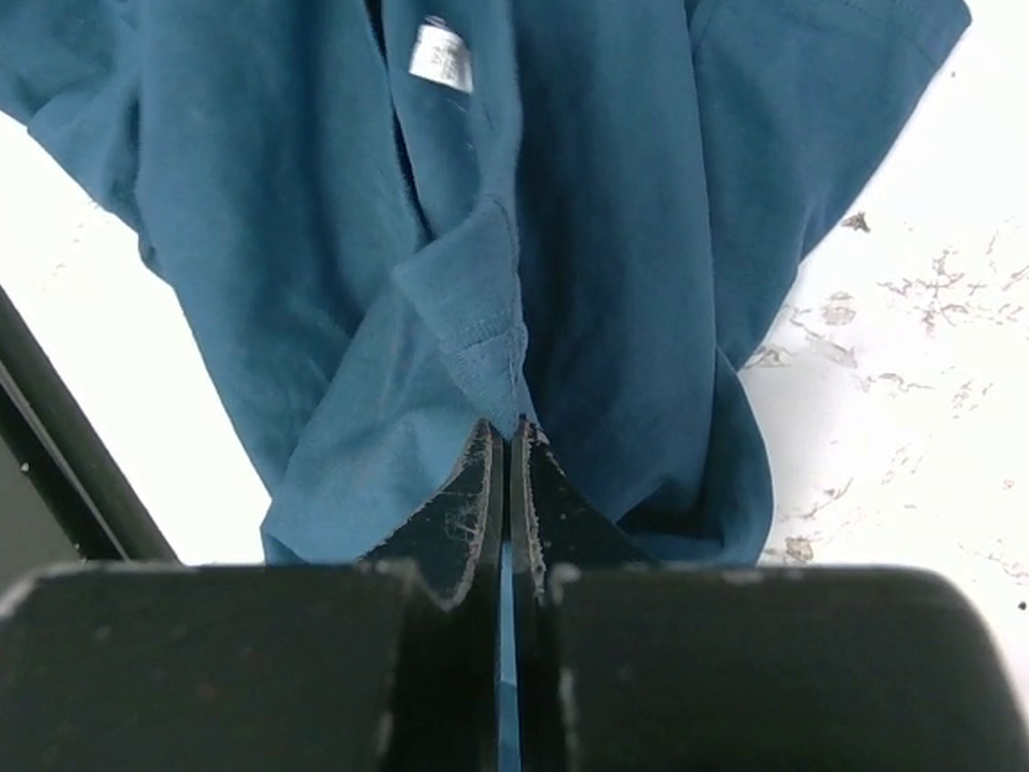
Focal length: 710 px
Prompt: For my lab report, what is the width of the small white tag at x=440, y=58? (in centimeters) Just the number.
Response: 1.6

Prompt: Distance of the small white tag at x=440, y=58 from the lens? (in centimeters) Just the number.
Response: 20.3

